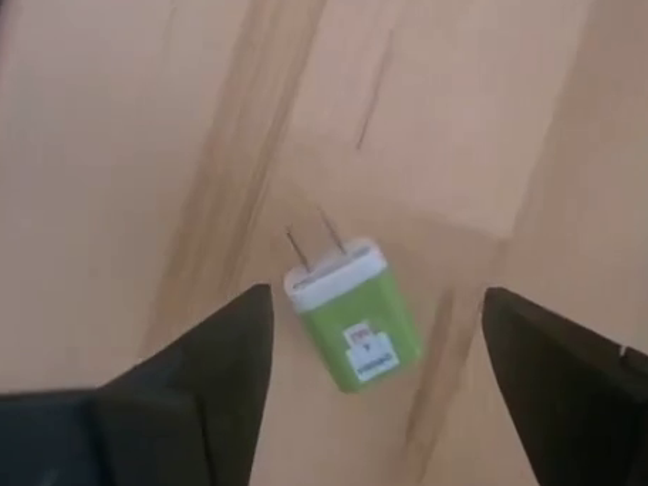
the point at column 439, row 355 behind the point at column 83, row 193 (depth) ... 2.5 centimetres
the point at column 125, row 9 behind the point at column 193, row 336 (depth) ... 7.5 centimetres
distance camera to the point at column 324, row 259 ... 16.9 centimetres
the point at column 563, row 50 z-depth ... 17.0 centimetres
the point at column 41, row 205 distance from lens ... 15.5 centimetres
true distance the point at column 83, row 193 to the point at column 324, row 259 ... 8.5 centimetres
